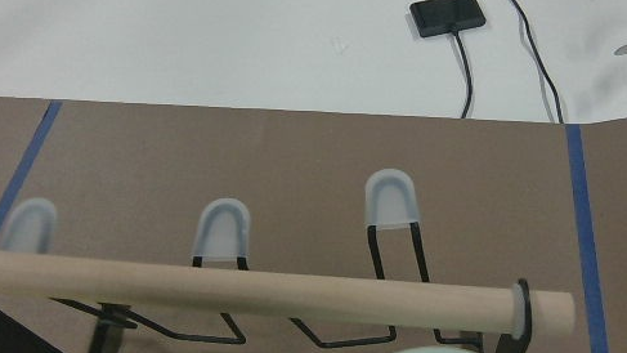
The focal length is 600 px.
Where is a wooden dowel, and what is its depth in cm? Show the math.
Pixel: (268, 291)
Edge pixels: (241, 312), (244, 273)
Apparent size = √((244 − 241)² + (312 − 273)²) = 39 px
Actual size ≈ 1.3 cm
Distance = focal length × actual size ÷ apparent size = 600 × 1.3 ÷ 39 = 20.0 cm
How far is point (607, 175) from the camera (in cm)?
41.5
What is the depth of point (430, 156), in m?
0.432
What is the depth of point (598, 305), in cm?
36.5
